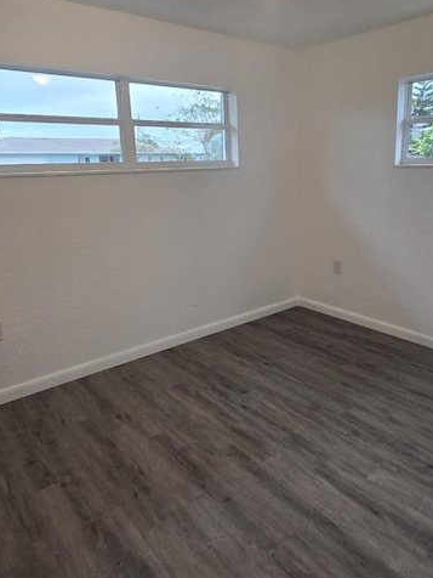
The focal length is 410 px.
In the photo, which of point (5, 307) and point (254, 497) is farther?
point (5, 307)

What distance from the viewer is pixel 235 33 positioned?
3109mm

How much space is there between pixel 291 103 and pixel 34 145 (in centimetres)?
235

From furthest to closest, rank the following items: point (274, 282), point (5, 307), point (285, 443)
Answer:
point (274, 282)
point (5, 307)
point (285, 443)

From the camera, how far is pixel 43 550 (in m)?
1.75

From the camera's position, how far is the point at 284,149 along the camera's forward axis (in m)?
3.78

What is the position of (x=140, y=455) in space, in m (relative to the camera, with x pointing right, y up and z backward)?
(-0.37, -0.82, -2.23)

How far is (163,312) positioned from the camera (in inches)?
132

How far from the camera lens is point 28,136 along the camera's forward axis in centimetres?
257

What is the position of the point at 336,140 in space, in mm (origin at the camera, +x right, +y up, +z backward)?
(1089, 1353, -3488)

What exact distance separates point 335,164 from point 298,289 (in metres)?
1.35

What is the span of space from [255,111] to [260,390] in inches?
92.4

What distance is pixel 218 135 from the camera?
343 cm

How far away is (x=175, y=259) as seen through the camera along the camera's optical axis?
3310 millimetres

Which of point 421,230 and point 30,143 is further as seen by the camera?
point 421,230

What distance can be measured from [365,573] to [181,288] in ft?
7.43

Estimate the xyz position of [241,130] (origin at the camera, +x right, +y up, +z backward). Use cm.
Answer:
(23, 140, -343)

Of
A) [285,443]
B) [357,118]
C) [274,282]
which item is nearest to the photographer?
[285,443]

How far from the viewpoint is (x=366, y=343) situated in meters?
3.35

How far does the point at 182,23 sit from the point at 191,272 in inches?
75.2

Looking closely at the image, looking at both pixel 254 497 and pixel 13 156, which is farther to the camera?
pixel 13 156

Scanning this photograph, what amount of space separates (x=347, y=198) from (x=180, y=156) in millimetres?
1521

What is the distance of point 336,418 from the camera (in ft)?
7.94
